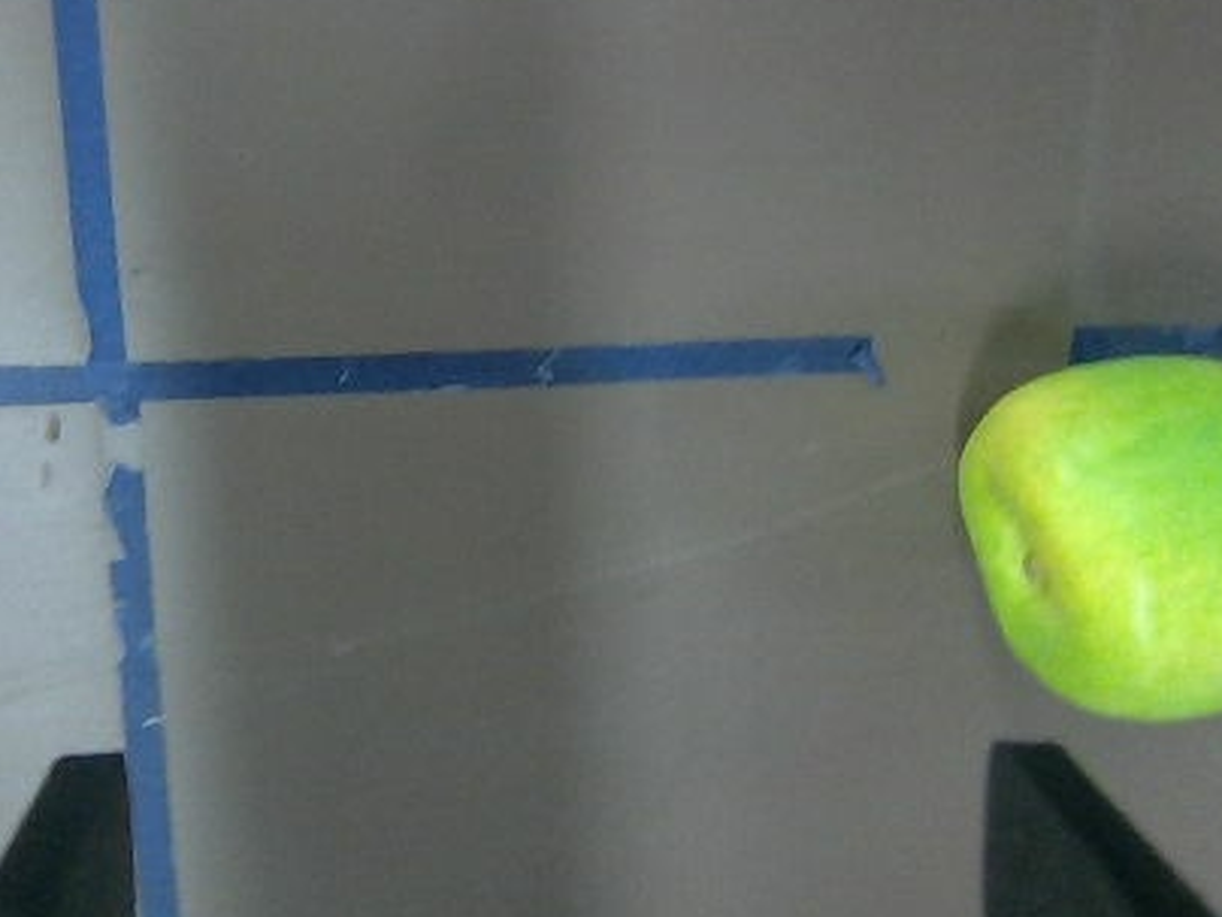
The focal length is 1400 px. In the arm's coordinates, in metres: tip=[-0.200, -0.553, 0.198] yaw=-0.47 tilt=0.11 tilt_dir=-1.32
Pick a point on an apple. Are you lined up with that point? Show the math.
Apple: at (1163, 519)
Spot straight below the gripper: (444, 377)
Offset right in the image ≈ 0.148 m
Offset up in the image ≈ -0.024 m
Image right, in the arm's axes = (cos(yaw), sin(yaw)) = (cos(-0.47), sin(-0.47)) = (0.892, -0.453)
Image up, in the arm's axes = (-sin(yaw), cos(yaw)) = (0.453, 0.892)
Move = offset right × image right + offset up × image up = 0.148 × (0.892, -0.453) + (-0.024) × (0.453, 0.892) = (0.121, -0.088) m
Target = tip + move = (-0.200, -0.553) + (0.121, -0.088) = (-0.079, -0.641) m
Distance to move = √(0.121² + (-0.088)²) = 0.150 m
Lined up (within 0.02 m)? 0.150 ≥ 0.02, so no
